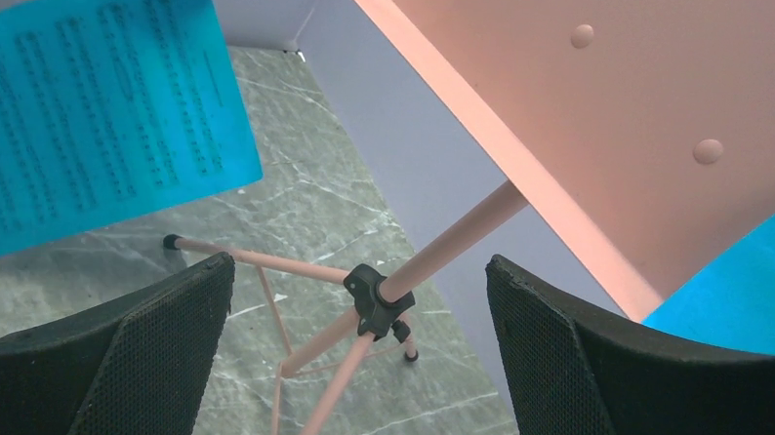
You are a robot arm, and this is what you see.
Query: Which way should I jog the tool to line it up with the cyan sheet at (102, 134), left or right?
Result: Left, that's it.
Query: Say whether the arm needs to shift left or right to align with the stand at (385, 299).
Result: The answer is right.
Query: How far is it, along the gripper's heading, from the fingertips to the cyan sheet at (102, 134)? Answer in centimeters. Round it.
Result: Around 22 cm to go.
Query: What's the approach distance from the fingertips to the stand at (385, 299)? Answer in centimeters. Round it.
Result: About 8 cm along the axis.
